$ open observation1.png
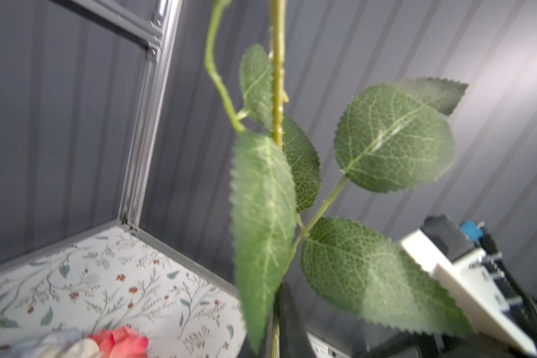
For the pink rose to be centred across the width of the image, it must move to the right.
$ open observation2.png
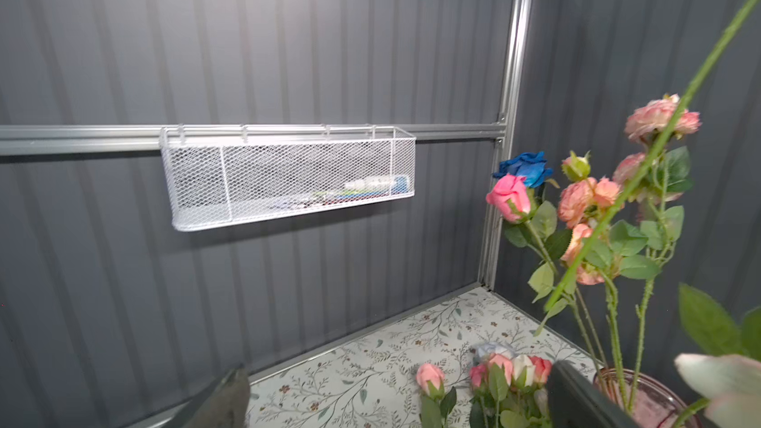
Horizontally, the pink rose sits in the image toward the right.
